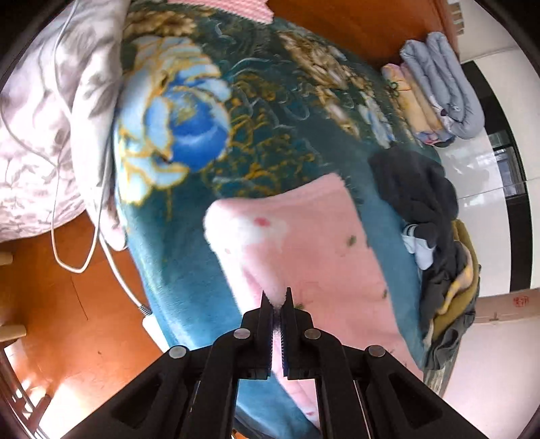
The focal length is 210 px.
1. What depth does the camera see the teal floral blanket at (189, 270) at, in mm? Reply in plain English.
The teal floral blanket at (189, 270) sits 149 mm from the camera.
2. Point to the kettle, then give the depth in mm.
I'd need a view that shows the kettle, and this one doesn't.
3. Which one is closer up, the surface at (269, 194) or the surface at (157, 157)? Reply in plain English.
Measured from the camera, the closer of the surface at (269, 194) and the surface at (157, 157) is the surface at (157, 157).
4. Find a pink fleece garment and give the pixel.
(303, 243)
